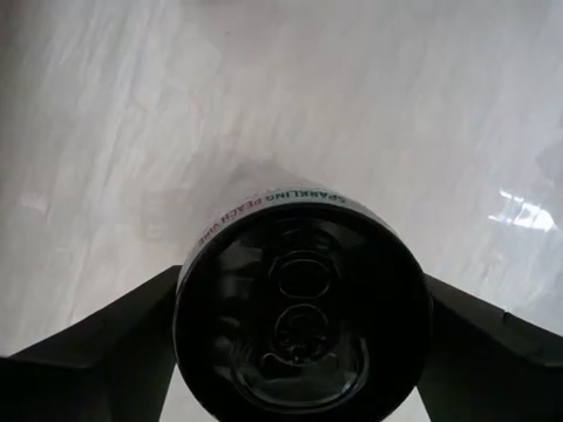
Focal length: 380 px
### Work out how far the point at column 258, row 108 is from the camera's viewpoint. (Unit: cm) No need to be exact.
23 centimeters

